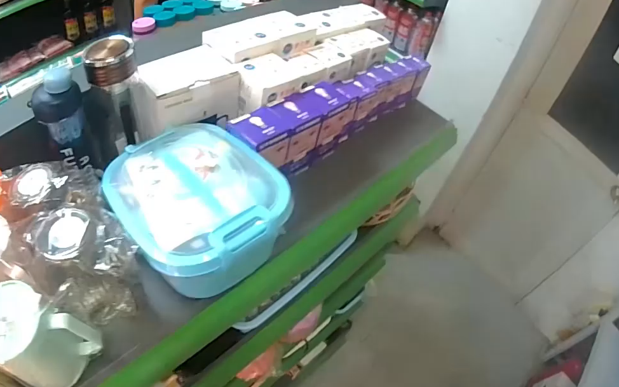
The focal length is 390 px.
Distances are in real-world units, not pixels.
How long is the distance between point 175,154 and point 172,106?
6.9 cm

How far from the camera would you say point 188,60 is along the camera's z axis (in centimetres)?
48.2

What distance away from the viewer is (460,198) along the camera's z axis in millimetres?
1741

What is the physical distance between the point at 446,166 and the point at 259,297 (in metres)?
1.40

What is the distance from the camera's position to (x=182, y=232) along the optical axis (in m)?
0.35

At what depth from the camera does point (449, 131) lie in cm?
68.6

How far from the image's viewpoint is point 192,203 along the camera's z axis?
1.228 feet

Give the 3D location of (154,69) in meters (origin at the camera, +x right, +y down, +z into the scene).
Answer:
(-0.195, -0.162, 0.456)

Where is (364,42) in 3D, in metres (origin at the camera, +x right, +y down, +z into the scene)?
(0.094, -0.258, 0.628)

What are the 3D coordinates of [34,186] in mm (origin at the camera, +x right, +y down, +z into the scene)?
(-294, -14, 344)

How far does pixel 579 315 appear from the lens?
1403 millimetres

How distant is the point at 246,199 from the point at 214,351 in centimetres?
30.3

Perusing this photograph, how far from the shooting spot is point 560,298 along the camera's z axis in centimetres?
147.0

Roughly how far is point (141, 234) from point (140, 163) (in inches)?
4.05

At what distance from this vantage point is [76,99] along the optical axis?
388 mm

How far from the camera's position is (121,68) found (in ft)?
1.32

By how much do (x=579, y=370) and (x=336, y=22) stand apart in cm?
150.0

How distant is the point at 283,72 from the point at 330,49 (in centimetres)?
12.1
